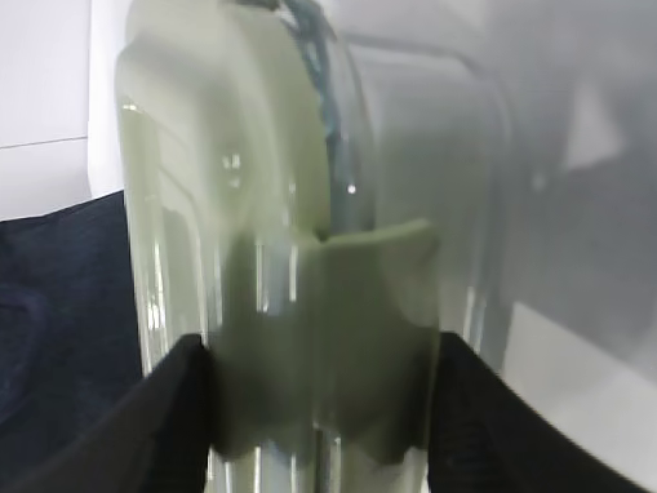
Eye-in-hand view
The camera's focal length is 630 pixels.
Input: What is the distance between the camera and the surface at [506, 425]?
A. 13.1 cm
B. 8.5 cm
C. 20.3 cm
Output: B
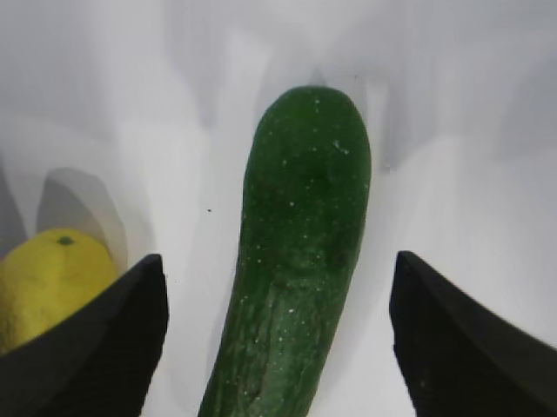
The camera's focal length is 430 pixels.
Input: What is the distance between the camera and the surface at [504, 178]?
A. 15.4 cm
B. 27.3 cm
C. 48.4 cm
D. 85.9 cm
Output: A
